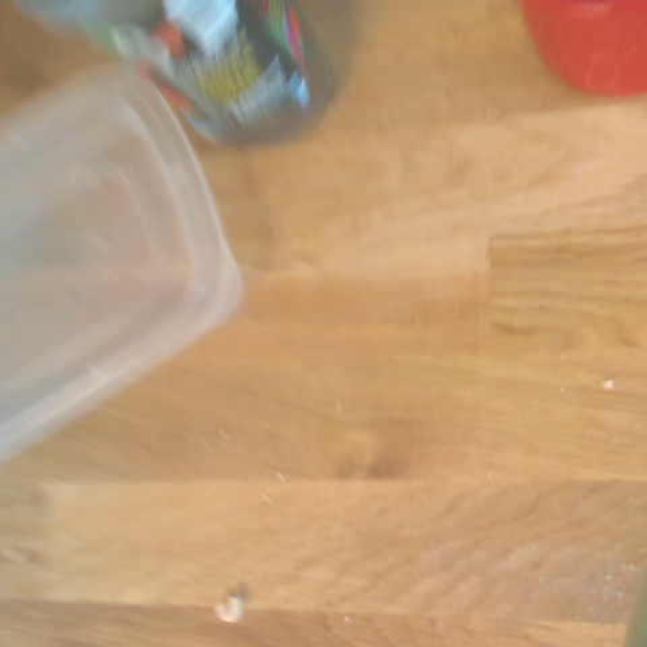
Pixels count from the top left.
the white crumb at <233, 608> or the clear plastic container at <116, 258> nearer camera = white crumb
